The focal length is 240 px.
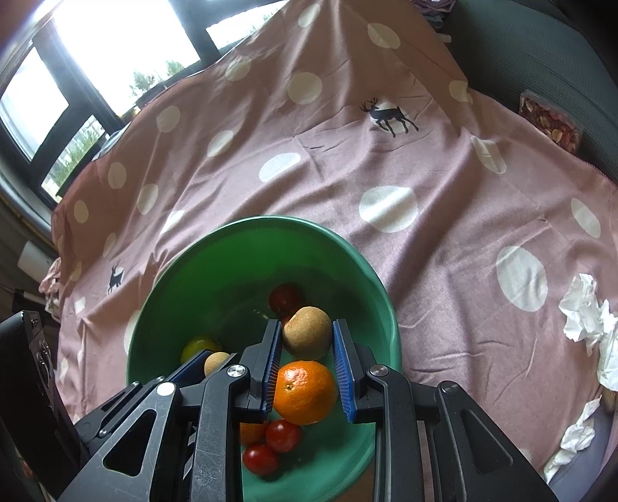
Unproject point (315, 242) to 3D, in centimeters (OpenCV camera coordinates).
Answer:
(0.5, -1.5, 15.7)

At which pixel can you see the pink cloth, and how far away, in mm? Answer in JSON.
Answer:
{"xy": [425, 193], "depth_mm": 230}

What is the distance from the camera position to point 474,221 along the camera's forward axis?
200mm

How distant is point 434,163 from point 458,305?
0.640 ft

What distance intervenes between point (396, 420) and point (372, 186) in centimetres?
24.6

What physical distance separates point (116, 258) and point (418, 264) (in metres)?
0.566

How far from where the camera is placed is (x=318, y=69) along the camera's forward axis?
32.9cm

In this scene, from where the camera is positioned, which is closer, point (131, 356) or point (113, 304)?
point (131, 356)

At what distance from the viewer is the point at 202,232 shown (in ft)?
0.996

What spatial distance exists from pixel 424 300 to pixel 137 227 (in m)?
0.525

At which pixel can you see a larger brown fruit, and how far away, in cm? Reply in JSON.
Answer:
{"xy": [304, 336], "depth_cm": 10.9}

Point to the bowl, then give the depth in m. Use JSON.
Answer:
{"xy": [247, 247], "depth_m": 0.189}

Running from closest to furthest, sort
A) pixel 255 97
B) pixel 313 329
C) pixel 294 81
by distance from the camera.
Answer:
pixel 313 329 → pixel 294 81 → pixel 255 97

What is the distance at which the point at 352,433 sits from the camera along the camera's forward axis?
0.440ft

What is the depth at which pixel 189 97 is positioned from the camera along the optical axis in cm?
39.7

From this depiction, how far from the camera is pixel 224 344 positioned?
20.7 centimetres

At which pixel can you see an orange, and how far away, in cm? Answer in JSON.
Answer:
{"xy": [304, 391], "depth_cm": 12.9}

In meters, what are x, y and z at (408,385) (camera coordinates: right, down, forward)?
(0.035, 0.042, 0.071)

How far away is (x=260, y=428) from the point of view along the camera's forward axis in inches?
5.49

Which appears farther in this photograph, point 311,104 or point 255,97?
point 255,97

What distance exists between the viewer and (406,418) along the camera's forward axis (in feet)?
0.184
